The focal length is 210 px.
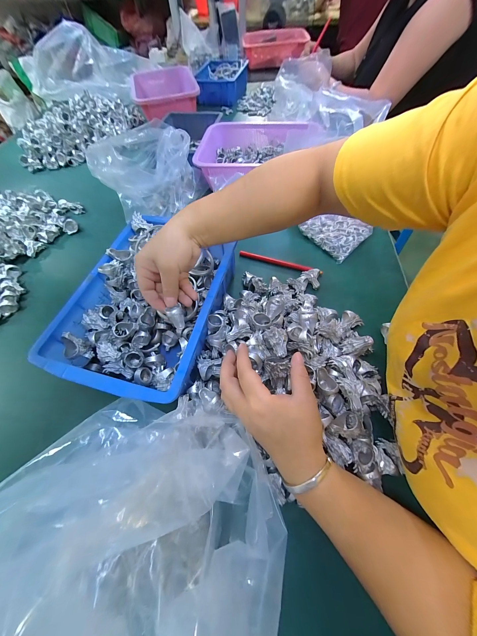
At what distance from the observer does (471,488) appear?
0.14 metres

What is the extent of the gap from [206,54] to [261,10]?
0.95 meters

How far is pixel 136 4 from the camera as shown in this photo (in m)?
1.53

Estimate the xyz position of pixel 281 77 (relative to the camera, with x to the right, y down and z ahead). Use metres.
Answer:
(0.123, -0.684, 0.594)

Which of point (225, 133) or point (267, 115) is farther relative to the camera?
point (267, 115)

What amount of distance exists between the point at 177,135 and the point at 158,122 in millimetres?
74

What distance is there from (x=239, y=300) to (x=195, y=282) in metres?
0.08

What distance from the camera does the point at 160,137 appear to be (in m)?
0.51

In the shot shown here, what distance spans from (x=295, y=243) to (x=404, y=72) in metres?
0.60

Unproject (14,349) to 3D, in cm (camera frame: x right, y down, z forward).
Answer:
(-39.7, 5.6, 37.0)

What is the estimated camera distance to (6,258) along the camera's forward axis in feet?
1.45

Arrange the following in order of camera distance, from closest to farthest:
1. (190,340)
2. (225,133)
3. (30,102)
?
(190,340) → (225,133) → (30,102)

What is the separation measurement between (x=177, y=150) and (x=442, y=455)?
26.12 inches

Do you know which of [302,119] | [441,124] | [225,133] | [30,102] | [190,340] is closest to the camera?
[441,124]

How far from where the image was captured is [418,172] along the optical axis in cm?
17.9

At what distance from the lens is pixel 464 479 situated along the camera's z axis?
0.15 m

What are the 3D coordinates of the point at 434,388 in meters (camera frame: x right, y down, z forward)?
(0.187, 0.067, 0.200)

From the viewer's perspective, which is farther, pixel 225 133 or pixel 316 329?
pixel 225 133

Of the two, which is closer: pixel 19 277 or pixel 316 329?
pixel 316 329

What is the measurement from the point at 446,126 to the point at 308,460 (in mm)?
293

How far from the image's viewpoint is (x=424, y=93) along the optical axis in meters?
0.60

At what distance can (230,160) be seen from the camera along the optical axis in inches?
22.21

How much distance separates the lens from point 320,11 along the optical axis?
3.630 feet
